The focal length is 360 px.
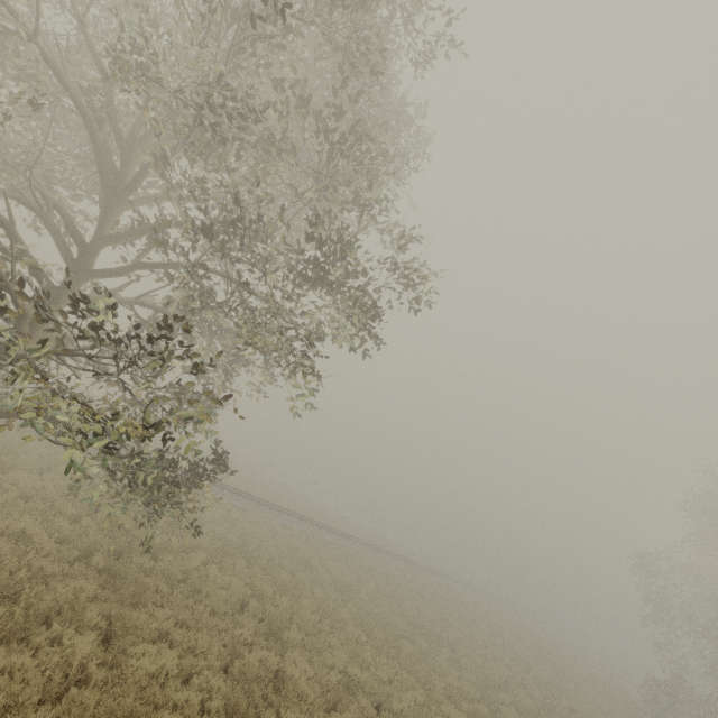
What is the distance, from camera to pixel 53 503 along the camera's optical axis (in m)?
11.7

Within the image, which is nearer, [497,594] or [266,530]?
[266,530]

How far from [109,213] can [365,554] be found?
30.4 m

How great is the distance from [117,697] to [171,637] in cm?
237

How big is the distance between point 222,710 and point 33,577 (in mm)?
4981

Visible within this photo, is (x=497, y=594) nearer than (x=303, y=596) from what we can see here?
No

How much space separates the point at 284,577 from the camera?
15773mm

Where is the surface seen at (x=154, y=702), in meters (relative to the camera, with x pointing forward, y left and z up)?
(6.45, 3.68, -6.17)

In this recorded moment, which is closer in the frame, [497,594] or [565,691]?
[565,691]

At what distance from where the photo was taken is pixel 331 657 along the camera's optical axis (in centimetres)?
1051

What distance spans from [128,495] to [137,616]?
3013 mm

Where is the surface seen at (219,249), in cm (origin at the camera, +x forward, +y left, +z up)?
(762, 297, 232)

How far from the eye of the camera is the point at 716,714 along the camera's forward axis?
20719 mm

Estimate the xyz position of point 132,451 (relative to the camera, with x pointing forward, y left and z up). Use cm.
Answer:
(904, 569, -233)

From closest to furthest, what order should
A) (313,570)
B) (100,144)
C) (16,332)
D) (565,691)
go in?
(16,332) < (100,144) < (313,570) < (565,691)

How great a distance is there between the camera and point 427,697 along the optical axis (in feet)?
39.6

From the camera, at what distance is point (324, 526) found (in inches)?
1278

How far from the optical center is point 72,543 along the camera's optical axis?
9242 millimetres

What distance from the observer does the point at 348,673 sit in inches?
411

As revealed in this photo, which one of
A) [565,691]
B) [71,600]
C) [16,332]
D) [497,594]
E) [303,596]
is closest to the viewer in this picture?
[16,332]

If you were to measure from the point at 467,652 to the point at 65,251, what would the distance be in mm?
23494

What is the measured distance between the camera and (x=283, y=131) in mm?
7469
